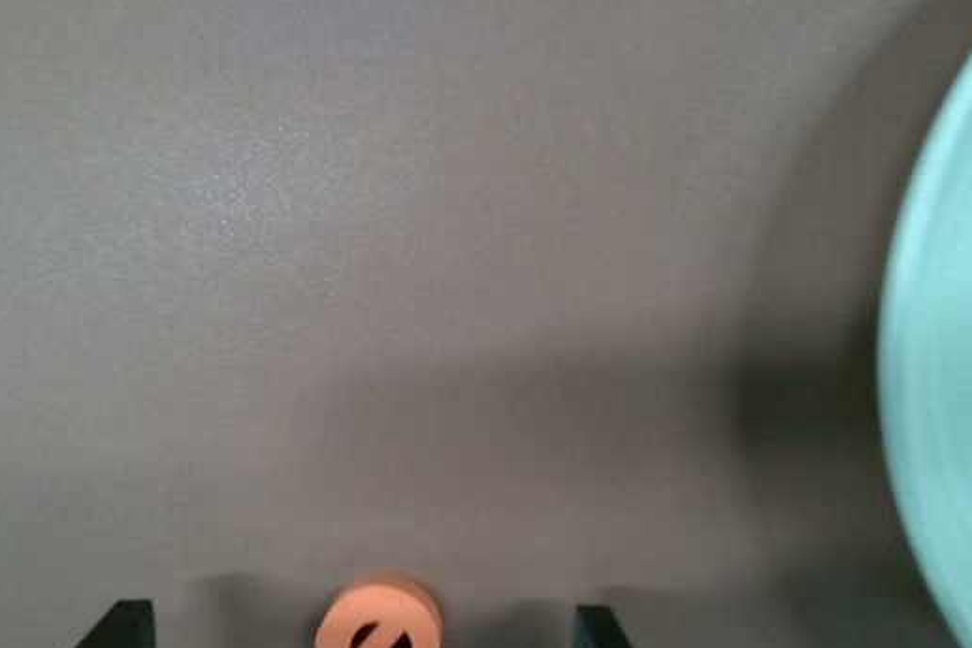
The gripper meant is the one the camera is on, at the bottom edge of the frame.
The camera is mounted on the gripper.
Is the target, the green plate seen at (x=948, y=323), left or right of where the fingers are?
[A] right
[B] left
A
